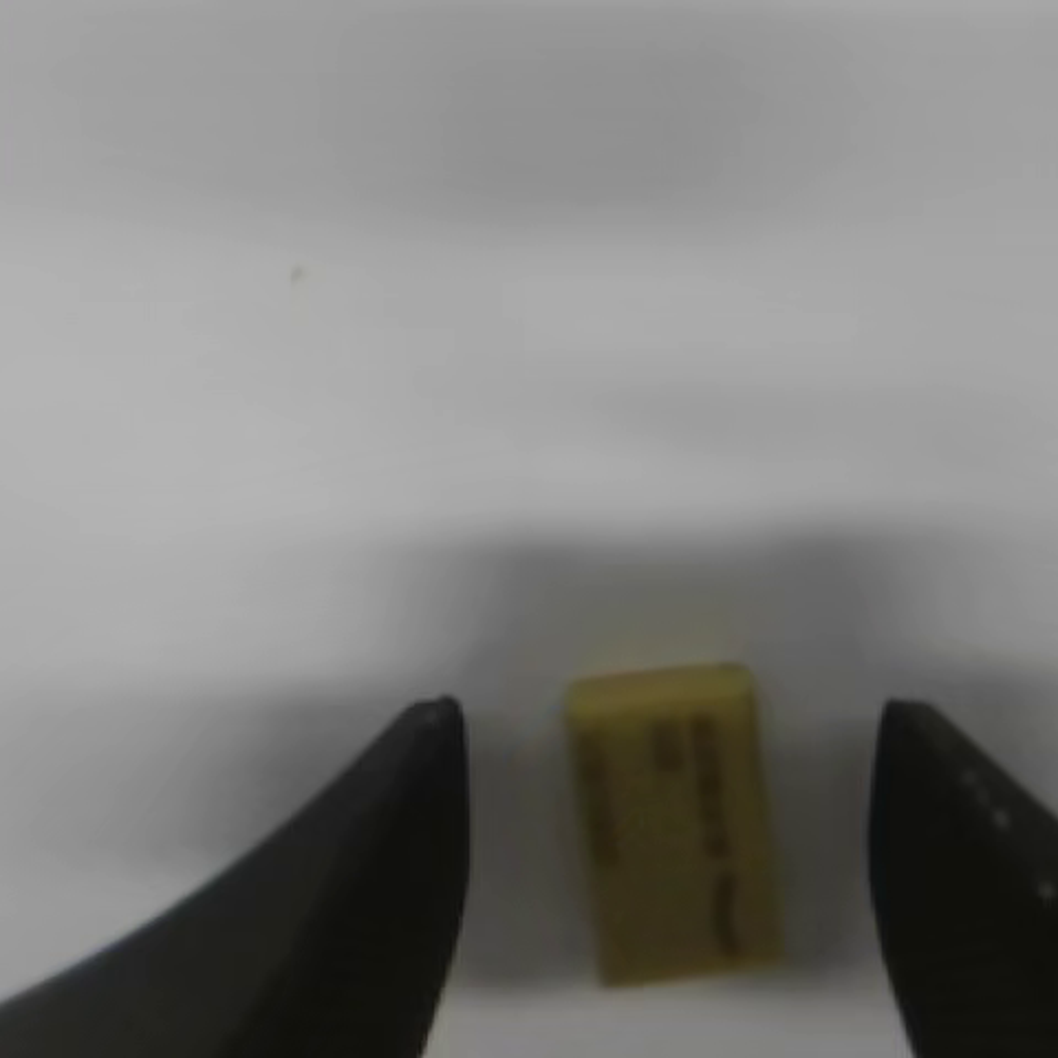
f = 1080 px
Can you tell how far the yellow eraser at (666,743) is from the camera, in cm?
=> 11.6
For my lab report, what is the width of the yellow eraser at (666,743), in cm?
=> 2.0
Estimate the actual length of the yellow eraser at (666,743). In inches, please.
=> 1.3
